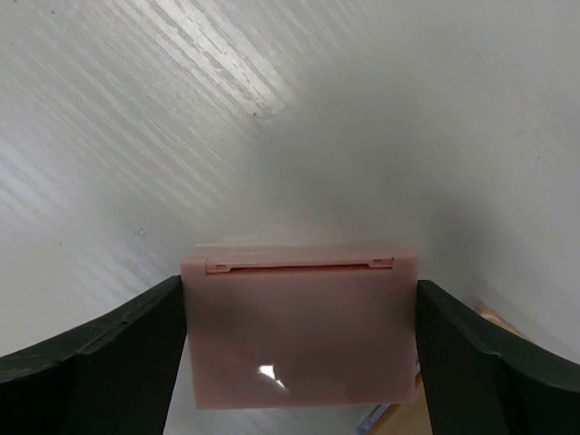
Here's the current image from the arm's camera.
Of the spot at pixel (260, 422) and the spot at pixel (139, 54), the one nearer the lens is the spot at pixel (139, 54).
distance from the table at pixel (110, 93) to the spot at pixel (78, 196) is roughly 34 millimetres
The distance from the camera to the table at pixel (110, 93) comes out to 142 millimetres.
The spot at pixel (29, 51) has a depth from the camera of 140 millimetres.
